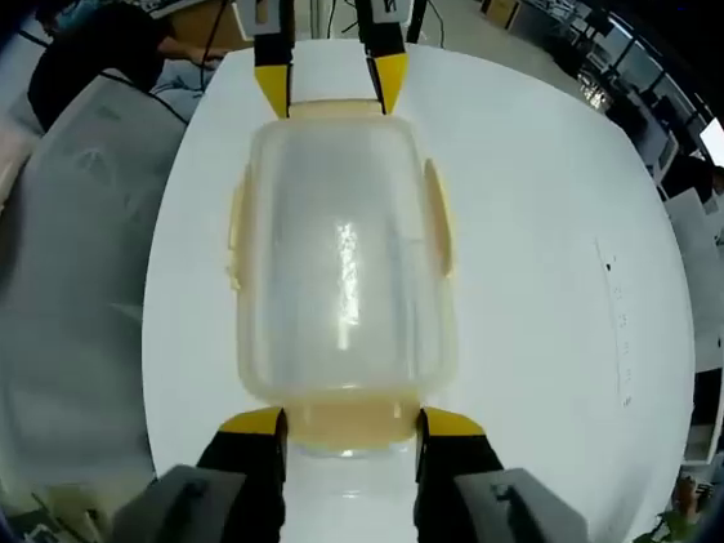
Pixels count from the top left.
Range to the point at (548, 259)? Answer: In camera coordinates, the point at (548, 259) has a depth of 26.4 centimeters.
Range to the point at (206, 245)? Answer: In camera coordinates, the point at (206, 245) has a depth of 22.9 centimeters.
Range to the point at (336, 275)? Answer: In camera coordinates, the point at (336, 275) has a depth of 17.8 centimeters.
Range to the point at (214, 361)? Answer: In camera coordinates, the point at (214, 361) has a depth of 19.7 centimeters.
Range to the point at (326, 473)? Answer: In camera coordinates, the point at (326, 473) has a depth of 17.7 centimeters.
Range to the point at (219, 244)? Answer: In camera coordinates, the point at (219, 244) has a depth of 23.0 centimeters.
